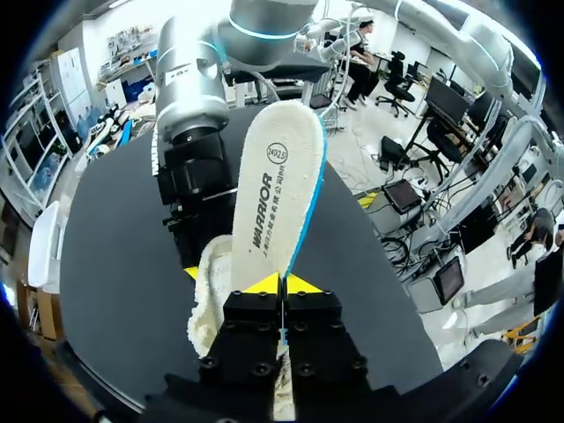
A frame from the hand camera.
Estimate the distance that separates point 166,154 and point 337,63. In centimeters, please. 185.6 centimeters.
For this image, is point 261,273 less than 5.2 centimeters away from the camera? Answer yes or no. No.
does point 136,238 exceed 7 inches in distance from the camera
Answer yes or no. Yes.
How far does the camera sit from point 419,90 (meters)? 2.391 meters.
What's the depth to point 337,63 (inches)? 52.1 inches.
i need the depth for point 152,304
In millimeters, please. 193 millimeters.
